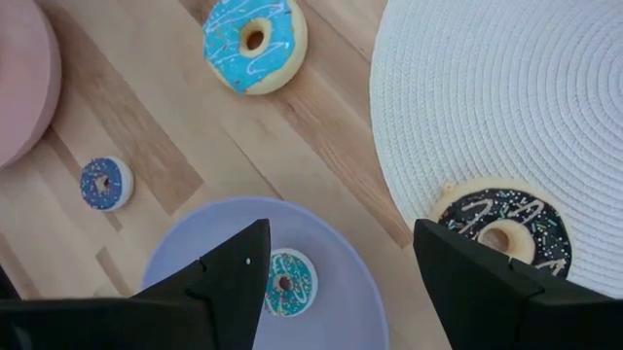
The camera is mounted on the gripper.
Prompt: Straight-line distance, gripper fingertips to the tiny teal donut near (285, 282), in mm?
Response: About 138 millimetres

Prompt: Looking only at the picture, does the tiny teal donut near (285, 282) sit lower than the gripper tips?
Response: Yes

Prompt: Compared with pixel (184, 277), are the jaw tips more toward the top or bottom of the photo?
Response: Top

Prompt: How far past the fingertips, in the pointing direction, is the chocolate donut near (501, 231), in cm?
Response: About 7.4 centimetres

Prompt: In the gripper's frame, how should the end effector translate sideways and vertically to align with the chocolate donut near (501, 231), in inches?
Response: Right by 4.1 inches / down by 1.7 inches

